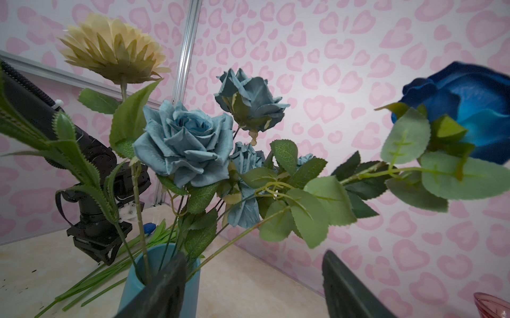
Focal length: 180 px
> If one arm comes in from the left edge of the photo and another from the right, which arm is nearer to the blue vase, left or right?
left
> If this image were a map with north pointing up, which of the cream sunflower or the blue vase would lie further north?
the cream sunflower
